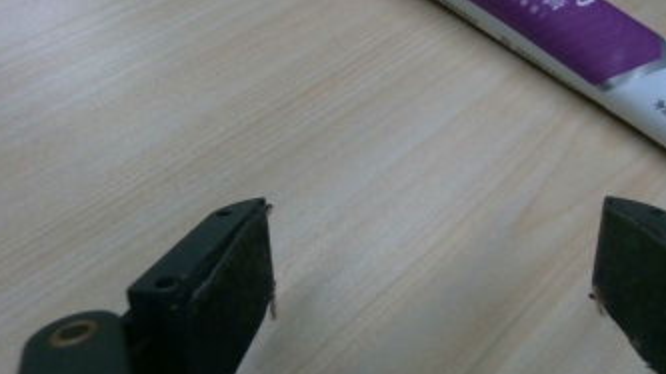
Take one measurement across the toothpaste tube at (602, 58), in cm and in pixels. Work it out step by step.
Physical size ≈ 3.0 cm
Opposite edges: (582, 91), (629, 16)
Size in the image = sqrt((629 - 582)^2 + (91 - 16)^2) = 89 px
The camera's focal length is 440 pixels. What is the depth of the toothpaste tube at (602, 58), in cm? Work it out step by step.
Depth = focal length * physical size / size in the image = 440 * 3.0 / 89 = 14.8 cm
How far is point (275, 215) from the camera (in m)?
0.128
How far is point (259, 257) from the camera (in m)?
0.086
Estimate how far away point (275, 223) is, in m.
0.127
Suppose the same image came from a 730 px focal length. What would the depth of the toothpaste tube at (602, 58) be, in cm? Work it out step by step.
Depth = focal length * physical size / size in the image = 730 * 3.0 / 89 = 24.6 cm
